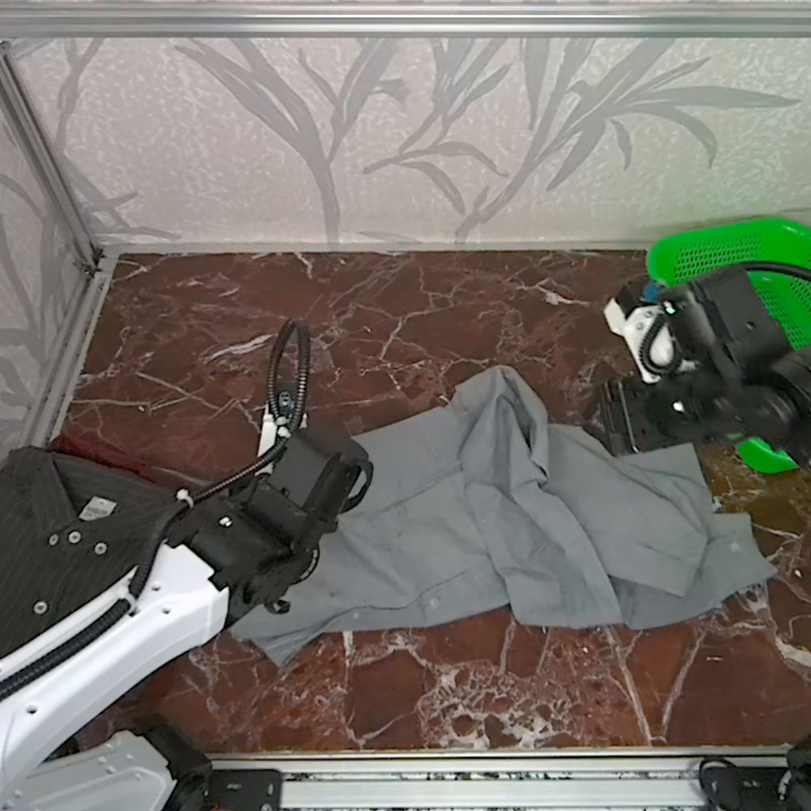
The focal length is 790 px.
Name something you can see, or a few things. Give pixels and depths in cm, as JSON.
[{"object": "dark striped folded shirt", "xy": [29, 516], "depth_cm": 88.7}]
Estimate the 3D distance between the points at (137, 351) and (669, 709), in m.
0.82
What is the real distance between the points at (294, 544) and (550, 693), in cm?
38.7
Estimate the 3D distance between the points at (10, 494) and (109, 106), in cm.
52.9
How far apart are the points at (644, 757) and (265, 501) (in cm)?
49.9
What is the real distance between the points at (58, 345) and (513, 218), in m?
0.73
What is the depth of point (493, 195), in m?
1.22
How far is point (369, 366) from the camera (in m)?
1.11
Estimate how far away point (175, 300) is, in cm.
119.2
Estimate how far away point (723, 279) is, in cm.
57.6
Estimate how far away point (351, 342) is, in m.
1.14
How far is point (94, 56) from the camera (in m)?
1.03
